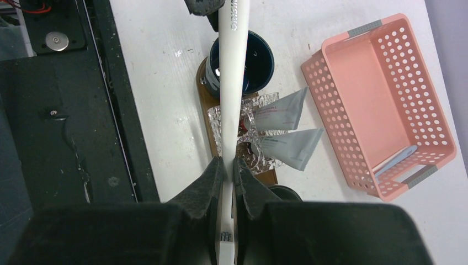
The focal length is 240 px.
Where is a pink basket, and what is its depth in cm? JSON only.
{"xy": [366, 74], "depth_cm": 51.2}
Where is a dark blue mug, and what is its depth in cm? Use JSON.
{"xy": [259, 69], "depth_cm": 35.9}
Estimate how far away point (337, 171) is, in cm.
47.8
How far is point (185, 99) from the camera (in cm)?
40.7
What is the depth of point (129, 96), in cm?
38.7
